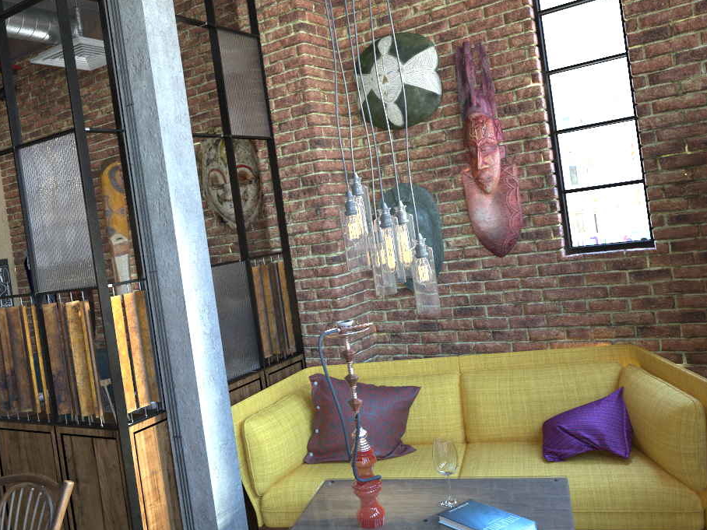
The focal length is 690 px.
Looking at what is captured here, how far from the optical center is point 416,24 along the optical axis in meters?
3.82

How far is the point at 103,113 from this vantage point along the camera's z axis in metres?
5.08

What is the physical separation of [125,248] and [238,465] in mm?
2537

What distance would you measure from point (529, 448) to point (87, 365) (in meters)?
2.06

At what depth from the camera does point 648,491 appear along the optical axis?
2833 mm

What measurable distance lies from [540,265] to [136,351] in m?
2.08

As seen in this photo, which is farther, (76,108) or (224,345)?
(224,345)

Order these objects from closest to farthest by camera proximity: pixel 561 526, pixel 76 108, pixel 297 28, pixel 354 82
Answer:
pixel 561 526 → pixel 76 108 → pixel 297 28 → pixel 354 82

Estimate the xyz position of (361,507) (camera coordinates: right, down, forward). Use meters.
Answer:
(0.03, 0.83, 2.40)

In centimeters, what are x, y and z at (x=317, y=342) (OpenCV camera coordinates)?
(-21, 45, 396)

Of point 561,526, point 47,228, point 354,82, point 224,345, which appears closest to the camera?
point 561,526

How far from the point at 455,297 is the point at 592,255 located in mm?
749

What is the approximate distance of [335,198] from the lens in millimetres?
3910

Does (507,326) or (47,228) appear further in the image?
(507,326)

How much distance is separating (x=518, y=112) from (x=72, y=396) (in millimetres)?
2577

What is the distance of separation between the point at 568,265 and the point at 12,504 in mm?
2737

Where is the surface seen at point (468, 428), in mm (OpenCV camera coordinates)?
(568, 813, 3538)

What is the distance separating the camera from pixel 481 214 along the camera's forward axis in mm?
3723

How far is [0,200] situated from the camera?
19.0ft

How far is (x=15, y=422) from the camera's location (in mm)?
3141

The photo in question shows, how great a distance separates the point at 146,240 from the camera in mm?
2937

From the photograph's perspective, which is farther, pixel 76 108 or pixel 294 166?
pixel 294 166

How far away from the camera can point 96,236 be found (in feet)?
9.01
